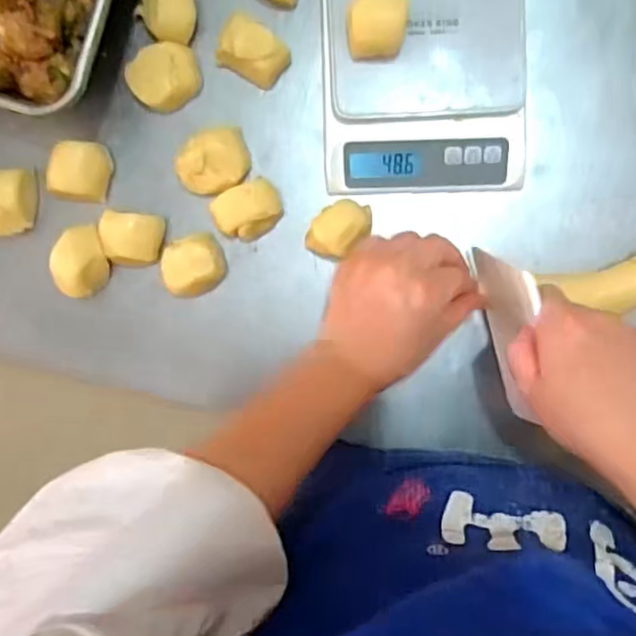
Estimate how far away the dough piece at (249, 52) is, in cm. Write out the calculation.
Opposite edges: (221, 31), (286, 70)
Real size ~ 5.6 cm
Apparent size = sqrt((286 - 221)**2 + (70 - 31)**2) = 76 px
Focal length ~ 680 px
Distance from the camera = focal length * real size / apparent size = 680 * 5.6 / 76 = 50.1 cm
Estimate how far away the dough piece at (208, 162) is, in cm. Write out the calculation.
Opposite edges: (174, 164), (251, 164)
Real size ~ 5.8 cm
Apparent size = 251 - 174 = 77 px
Distance from the camera = focal length * real size / apparent size = 680 * 5.8 / 77 = 51.2 cm
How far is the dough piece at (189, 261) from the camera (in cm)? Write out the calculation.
Opposite edges: (159, 264), (227, 264)
Real size ~ 5.2 cm
Apparent size = 227 - 159 = 68 px
Distance from the camera = focal length * real size / apparent size = 680 * 5.2 / 68 = 52.0 cm
